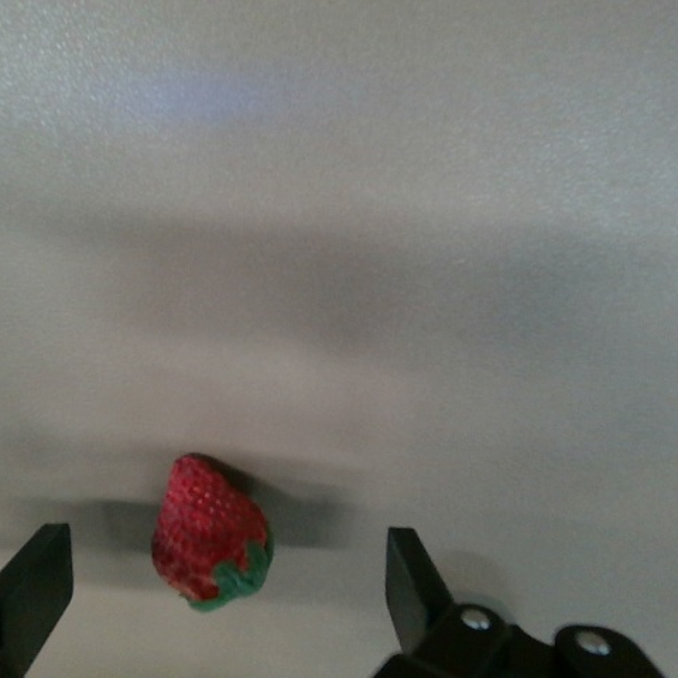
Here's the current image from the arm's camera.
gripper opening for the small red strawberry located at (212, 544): 0.034 m.
